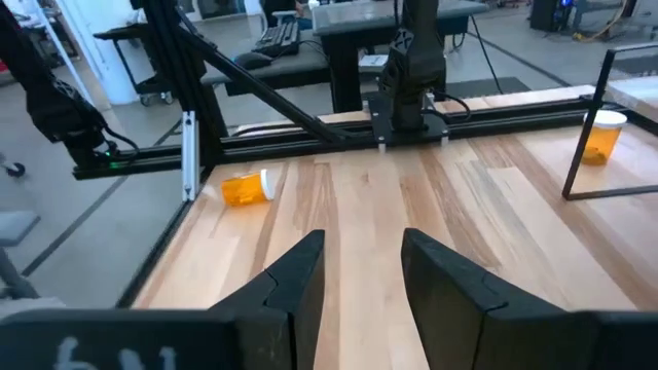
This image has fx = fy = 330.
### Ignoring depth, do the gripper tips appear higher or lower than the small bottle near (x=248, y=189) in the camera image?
The gripper tips are lower in the camera image.

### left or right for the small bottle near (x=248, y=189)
Left, as far as I can tell.

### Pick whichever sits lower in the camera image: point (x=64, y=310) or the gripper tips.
In the camera image, point (x=64, y=310) appears lower than the gripper tips.

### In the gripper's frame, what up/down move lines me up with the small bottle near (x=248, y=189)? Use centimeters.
Move the gripper 12.0 cm down.

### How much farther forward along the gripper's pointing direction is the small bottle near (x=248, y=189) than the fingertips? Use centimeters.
That'd be 35.9 cm.

